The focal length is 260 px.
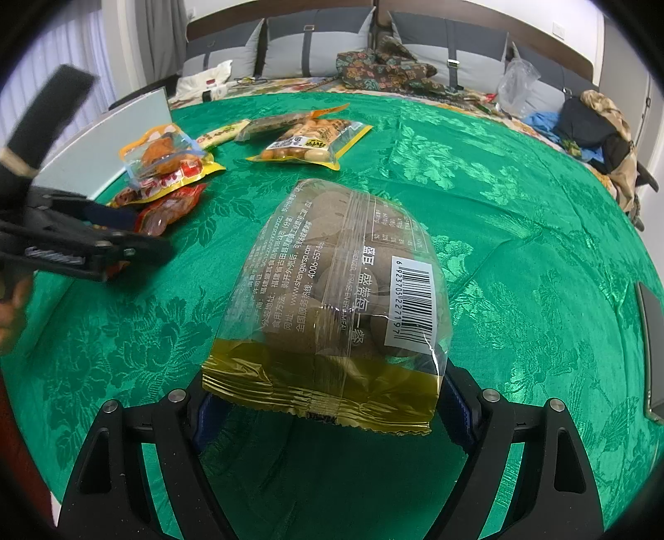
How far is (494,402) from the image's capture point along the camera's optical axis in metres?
0.064

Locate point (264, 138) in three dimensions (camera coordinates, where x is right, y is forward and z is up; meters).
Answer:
(-0.075, 0.263, 0.159)

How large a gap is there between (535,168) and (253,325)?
40.2cm

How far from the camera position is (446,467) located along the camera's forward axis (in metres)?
0.081

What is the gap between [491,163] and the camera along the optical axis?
0.245 meters

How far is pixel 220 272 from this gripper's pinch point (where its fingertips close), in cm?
8.2

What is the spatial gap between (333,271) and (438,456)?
95mm

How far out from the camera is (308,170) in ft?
0.730

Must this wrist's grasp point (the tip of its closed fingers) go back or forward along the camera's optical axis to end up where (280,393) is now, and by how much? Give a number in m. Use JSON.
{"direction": "back", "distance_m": 0.063}

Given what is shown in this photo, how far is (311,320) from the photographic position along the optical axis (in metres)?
0.068

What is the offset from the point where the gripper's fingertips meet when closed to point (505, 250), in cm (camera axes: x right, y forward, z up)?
(12.9, 2.7, 5.5)

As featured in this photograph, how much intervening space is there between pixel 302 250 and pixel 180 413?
6.7 centimetres

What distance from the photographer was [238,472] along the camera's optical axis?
0.082 m

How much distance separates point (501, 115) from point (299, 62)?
0.931m

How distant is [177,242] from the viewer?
170mm

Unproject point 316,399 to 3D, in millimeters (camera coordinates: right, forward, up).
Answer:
(-3, 66, -35)

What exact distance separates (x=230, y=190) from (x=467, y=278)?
20.2 centimetres

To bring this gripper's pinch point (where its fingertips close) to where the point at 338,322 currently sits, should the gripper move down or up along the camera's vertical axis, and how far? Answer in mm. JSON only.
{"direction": "up", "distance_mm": 24}

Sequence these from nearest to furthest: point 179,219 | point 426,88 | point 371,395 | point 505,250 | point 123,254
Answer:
point 371,395, point 123,254, point 505,250, point 179,219, point 426,88

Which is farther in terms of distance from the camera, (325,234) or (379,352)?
(325,234)

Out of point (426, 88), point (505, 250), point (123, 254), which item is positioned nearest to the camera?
point (123, 254)

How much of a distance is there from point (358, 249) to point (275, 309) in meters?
0.034

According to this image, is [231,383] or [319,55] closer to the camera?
[231,383]

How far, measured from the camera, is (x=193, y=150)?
212 millimetres

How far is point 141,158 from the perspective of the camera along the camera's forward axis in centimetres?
20.6

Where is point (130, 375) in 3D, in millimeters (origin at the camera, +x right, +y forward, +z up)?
(-114, 106, -58)

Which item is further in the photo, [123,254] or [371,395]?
[123,254]
